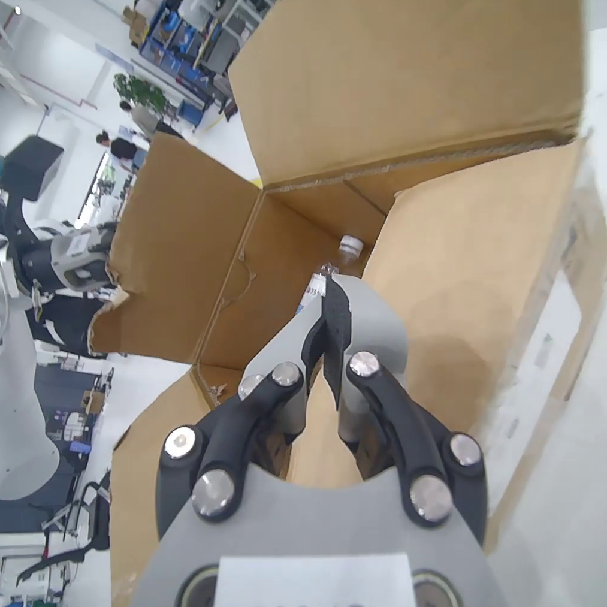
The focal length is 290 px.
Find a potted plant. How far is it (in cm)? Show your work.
Pixel: (141, 92)
Edges: (114, 81), (171, 106)
Apparent size = sqrt((171 - 114)^2 + (106 - 81)^2) = 62 px
True size: about 115.8 cm
Distance = focal length * true size / apparent size = 290 * 115.8 / 62 = 541.6 cm
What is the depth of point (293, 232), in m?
0.358
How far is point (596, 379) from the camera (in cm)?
19.3
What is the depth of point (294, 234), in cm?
36.0
